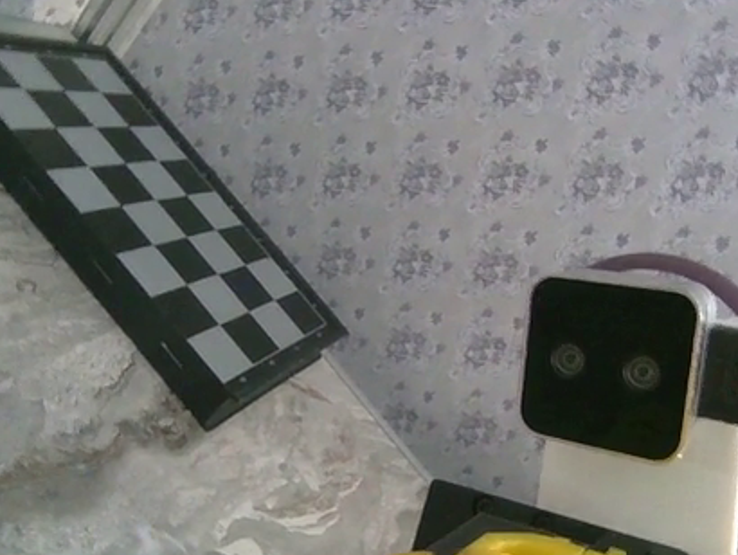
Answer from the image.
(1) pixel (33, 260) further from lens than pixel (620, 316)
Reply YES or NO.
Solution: YES
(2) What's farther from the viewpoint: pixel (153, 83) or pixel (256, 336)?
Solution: Pixel (153, 83)
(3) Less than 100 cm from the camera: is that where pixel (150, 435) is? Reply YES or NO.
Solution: YES
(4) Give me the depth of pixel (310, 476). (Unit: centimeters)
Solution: ~56.4 cm
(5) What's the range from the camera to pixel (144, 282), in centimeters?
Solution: ~52.3 cm
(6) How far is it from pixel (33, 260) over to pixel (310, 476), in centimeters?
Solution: ~25.9 cm
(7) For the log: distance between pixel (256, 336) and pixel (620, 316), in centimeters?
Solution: ~43.6 cm
